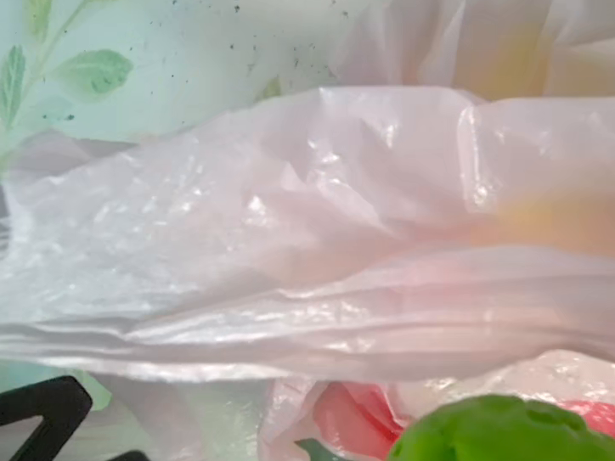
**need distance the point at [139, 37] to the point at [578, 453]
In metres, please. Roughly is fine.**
~0.36 m

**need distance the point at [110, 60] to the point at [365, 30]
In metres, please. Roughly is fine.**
~0.16 m

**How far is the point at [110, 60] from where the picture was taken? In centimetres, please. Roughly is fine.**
Roughly 39 cm.

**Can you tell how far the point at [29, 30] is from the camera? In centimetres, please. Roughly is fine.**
Depth: 43 cm.

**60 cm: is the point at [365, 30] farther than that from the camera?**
No

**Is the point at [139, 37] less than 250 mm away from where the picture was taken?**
No

